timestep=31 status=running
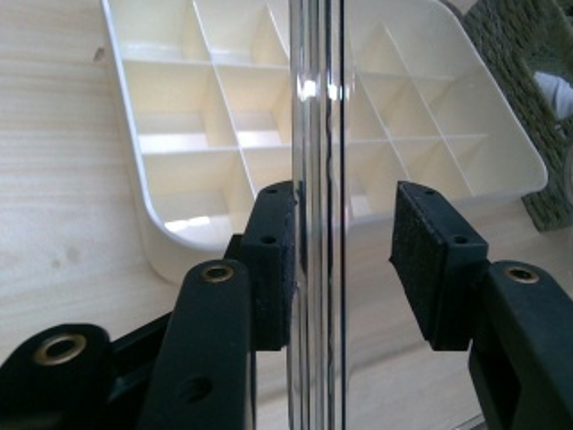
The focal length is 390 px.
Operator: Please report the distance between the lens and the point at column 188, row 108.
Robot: ~27.8 cm
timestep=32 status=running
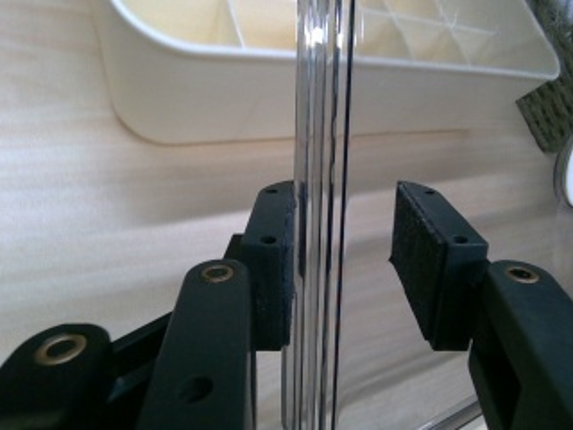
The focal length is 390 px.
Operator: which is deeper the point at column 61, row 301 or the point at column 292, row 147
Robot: The point at column 292, row 147
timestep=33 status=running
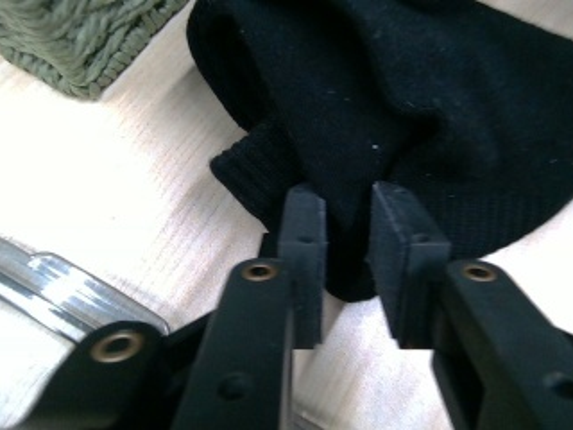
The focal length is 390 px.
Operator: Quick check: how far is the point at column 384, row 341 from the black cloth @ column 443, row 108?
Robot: ~6.8 cm
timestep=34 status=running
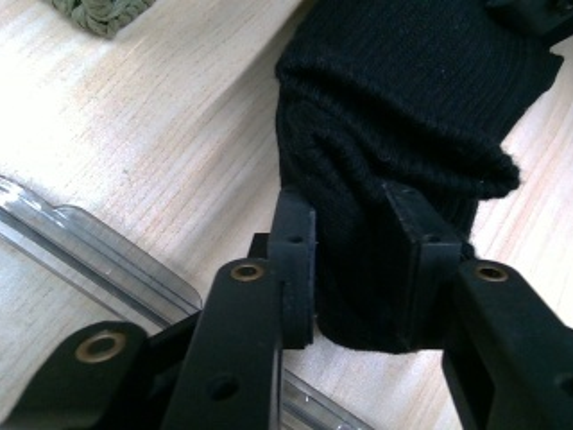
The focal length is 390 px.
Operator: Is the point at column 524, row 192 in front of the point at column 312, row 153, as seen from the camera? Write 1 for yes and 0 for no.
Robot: 0
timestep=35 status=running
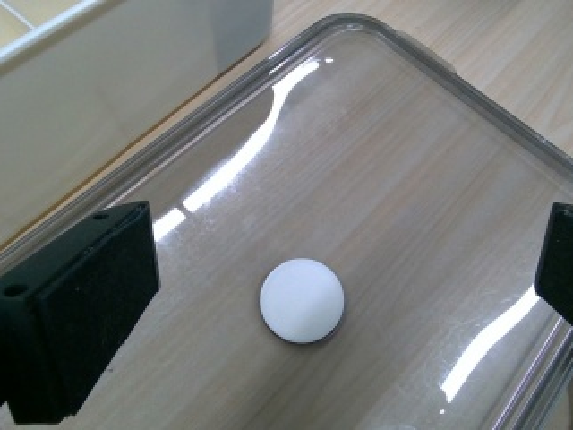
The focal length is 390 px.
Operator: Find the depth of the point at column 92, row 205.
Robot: ~18.4 cm
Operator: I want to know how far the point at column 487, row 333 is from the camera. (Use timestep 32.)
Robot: ~7.0 cm
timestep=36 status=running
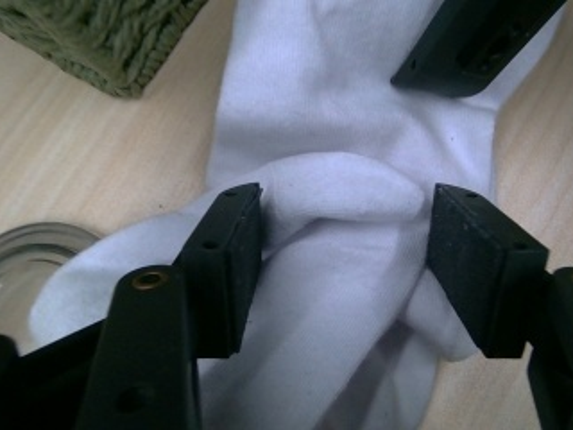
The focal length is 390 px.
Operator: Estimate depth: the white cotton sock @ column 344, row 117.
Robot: ~8.9 cm
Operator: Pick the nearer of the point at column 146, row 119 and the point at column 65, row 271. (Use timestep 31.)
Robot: The point at column 65, row 271
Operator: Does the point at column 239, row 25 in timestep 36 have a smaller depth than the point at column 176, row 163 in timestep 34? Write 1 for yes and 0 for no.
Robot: 1
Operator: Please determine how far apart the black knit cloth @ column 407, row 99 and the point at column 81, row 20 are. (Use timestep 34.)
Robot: ~9.0 cm
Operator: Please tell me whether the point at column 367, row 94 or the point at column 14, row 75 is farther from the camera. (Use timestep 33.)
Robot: The point at column 14, row 75
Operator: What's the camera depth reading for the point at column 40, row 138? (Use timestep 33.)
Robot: ~12.3 cm
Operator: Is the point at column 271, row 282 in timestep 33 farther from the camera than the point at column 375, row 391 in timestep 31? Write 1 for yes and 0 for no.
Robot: 0
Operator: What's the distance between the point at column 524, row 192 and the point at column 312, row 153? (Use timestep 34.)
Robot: ~10.3 cm
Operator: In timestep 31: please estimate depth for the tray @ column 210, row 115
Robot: ~26.5 cm
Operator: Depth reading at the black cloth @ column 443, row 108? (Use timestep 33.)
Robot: ~8.7 cm
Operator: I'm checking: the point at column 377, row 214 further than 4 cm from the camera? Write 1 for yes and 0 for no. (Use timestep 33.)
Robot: 1
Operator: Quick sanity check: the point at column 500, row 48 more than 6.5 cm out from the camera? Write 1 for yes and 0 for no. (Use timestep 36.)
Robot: 1
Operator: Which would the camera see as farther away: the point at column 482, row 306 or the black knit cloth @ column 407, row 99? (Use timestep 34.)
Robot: The black knit cloth @ column 407, row 99
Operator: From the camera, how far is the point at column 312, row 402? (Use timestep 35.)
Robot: ~15.4 cm
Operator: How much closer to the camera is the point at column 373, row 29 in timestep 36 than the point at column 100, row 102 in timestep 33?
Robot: 3.0 cm
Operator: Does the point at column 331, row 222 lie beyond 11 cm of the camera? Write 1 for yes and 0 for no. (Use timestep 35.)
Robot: 1
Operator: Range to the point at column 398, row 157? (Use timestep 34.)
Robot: ~10.1 cm
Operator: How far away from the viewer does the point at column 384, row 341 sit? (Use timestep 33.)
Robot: ~11.3 cm
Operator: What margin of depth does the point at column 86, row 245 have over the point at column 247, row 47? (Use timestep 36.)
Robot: ~4.3 cm
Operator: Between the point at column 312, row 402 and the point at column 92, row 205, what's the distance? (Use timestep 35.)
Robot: ~12.9 cm
